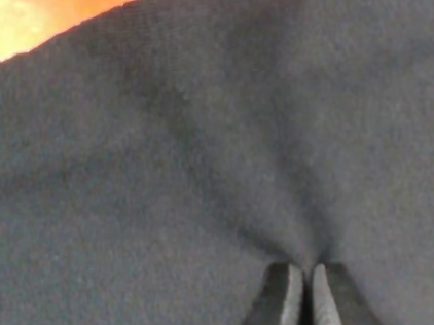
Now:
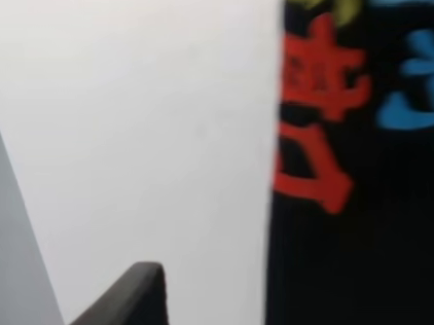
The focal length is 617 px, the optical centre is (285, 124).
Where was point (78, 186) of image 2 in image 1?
out of view
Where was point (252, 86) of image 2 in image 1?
out of view
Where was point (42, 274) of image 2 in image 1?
out of view
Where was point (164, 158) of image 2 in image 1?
out of view
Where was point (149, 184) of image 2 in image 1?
out of view
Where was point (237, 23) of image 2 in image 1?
out of view
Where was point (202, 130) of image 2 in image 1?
out of view
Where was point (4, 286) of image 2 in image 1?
out of view
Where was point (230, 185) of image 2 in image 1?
out of view
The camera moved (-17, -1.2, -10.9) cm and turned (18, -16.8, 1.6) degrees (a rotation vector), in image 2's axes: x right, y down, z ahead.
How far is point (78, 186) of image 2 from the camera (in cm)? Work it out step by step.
In image 1: out of view, so can't triangulate
Depth by eye ≈ 29.7 cm
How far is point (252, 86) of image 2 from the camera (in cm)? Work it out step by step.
In image 1: out of view, so can't triangulate
Depth by eye ≈ 27.9 cm
